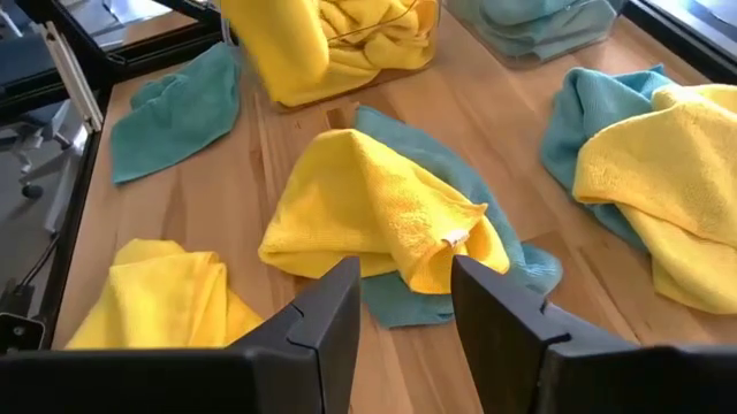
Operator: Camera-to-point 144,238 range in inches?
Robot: 16.1 in
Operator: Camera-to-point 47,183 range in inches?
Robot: 69.8 in
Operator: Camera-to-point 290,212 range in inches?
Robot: 13.7 in
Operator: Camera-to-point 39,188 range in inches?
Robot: 69.8 in
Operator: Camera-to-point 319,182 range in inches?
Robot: 14.1 in
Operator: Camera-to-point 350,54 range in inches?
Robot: 17.9 in
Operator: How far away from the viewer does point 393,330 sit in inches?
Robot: 12.2 in
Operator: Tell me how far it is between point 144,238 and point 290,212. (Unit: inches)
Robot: 7.4 in
